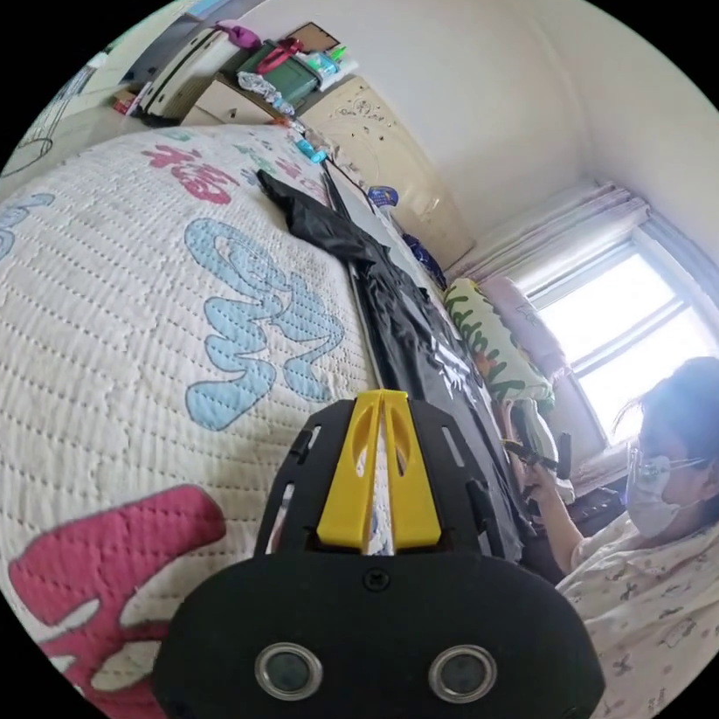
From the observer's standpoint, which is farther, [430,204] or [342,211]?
[430,204]

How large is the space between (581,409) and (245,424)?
1.785 m

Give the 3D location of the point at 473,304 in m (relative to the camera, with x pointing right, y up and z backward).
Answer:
(0.648, 0.328, -1.294)

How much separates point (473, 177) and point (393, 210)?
0.793 meters

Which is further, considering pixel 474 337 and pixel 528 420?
pixel 474 337

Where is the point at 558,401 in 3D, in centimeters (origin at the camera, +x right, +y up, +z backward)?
(128.4, -24.1, -123.3)

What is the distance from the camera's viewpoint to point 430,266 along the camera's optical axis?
1881 mm

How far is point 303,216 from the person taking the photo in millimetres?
254

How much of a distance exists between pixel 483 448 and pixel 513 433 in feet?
1.441

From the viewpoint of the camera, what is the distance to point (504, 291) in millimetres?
1351

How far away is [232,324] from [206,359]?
31 millimetres

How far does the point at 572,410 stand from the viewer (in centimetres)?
115.2

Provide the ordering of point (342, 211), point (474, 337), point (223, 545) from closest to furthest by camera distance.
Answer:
point (223, 545) < point (342, 211) < point (474, 337)

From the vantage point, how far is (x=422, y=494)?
0.218ft

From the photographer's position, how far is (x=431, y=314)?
1.941 ft

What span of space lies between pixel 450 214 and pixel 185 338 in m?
2.407

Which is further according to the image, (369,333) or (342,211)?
(342,211)

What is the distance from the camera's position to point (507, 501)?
309 mm

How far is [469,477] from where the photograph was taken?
7.0 centimetres

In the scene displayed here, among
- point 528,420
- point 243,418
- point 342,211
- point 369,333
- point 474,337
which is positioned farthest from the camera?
point 474,337

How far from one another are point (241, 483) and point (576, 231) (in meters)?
2.560

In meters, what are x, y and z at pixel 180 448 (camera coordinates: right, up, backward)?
(-0.067, -0.030, -0.073)

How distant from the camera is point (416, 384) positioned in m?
0.252
